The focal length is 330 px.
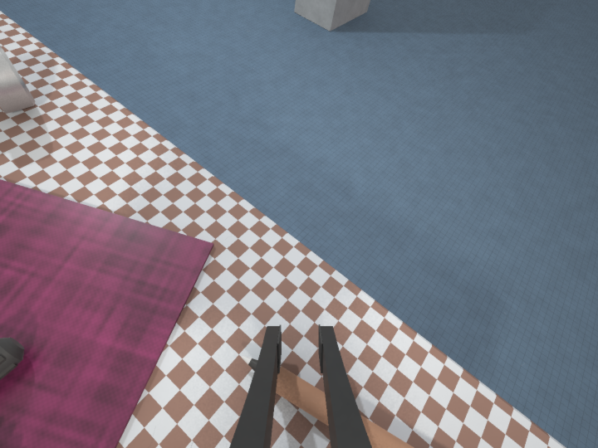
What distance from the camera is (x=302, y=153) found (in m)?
1.304

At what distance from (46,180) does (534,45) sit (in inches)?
113.25

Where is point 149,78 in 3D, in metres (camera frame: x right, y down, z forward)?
(-0.652, -0.638, 1.430)

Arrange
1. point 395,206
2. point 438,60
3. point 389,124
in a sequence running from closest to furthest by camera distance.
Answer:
point 395,206 → point 389,124 → point 438,60

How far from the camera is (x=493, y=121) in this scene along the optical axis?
1618 millimetres

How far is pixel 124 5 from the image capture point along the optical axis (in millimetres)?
1732

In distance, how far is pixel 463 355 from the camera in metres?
0.942

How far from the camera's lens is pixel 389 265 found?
1073 mm

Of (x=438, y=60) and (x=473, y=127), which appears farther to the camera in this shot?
(x=438, y=60)

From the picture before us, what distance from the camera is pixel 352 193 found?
1.225 m

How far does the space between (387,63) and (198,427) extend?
1977 millimetres

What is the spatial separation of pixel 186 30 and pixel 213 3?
0.341 m

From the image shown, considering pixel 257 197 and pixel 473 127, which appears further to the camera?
pixel 473 127

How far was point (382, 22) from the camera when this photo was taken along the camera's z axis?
2.047m

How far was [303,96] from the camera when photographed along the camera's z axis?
151.3 centimetres

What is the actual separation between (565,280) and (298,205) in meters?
0.968

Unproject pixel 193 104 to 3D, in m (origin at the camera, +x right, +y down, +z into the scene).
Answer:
(-0.442, -0.501, 1.374)

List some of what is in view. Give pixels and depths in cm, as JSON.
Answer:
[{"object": "pen", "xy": [317, 406], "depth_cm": 13.9}]
